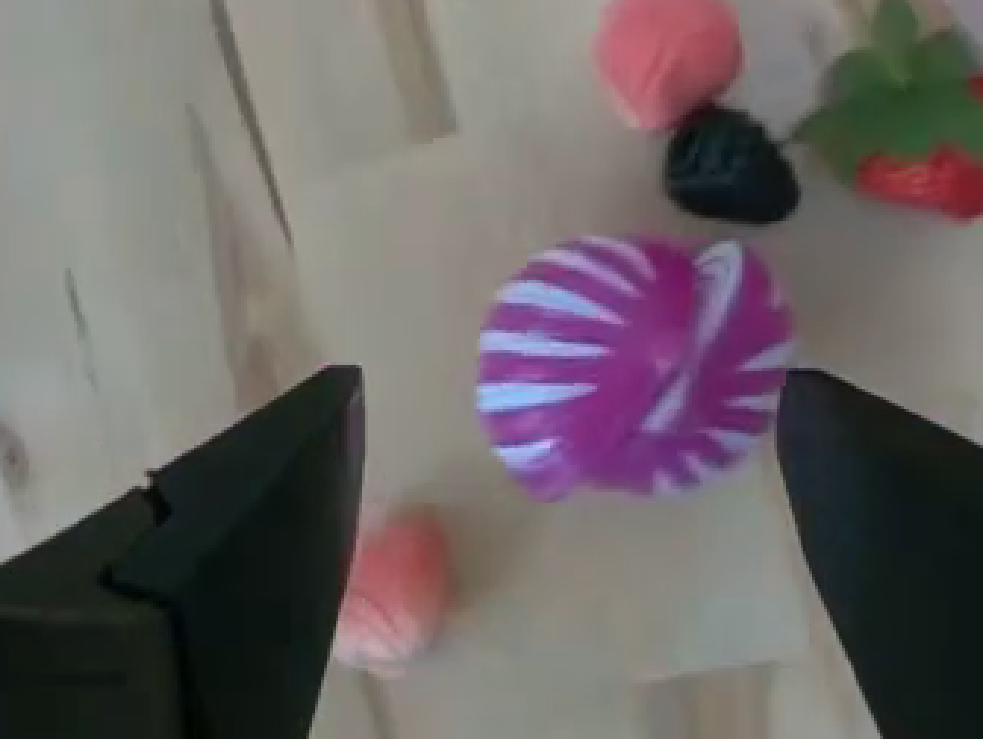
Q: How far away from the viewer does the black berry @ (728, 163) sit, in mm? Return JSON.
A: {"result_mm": 182}
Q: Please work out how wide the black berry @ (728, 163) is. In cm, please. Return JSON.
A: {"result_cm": 2.5}
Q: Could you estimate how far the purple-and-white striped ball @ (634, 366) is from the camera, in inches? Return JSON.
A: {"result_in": 6.3}
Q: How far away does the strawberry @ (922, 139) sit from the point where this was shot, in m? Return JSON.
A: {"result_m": 0.168}
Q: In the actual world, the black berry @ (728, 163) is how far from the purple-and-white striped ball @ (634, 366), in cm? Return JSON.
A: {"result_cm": 4.7}
